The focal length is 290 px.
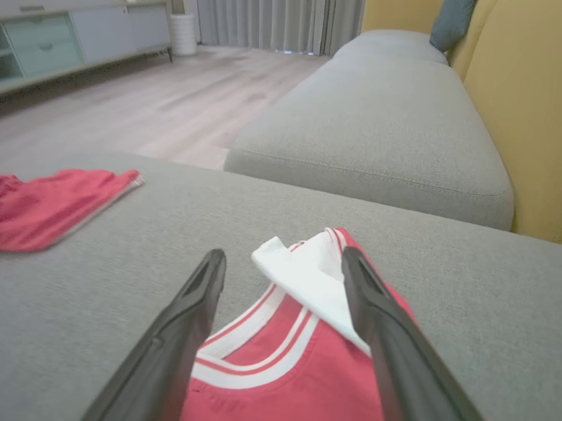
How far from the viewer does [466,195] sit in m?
0.480

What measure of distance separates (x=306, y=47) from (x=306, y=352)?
3.762 m

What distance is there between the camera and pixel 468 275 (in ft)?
0.860

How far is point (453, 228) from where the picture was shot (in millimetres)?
335

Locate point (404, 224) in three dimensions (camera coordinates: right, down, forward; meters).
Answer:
(0.144, 0.016, 0.336)

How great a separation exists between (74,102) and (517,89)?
2.292 metres

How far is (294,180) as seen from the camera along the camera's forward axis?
550mm

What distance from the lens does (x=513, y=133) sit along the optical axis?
2.011 ft

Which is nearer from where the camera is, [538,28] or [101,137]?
[538,28]

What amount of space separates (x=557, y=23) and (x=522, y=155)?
27.2 cm

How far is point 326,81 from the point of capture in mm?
896

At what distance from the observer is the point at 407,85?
88.0 cm

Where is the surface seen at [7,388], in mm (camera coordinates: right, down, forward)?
(-186, 121, 177)

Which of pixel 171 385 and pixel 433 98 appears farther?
pixel 433 98

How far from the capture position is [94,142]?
1.390 metres

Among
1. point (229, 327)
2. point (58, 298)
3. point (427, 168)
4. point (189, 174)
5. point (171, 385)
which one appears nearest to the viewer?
point (171, 385)

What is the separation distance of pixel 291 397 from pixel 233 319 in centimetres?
7.5

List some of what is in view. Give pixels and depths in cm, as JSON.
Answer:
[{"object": "folded white sleeve", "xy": [309, 269], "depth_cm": 21.9}, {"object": "low cabinet", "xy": [21, 40], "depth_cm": 167.2}]
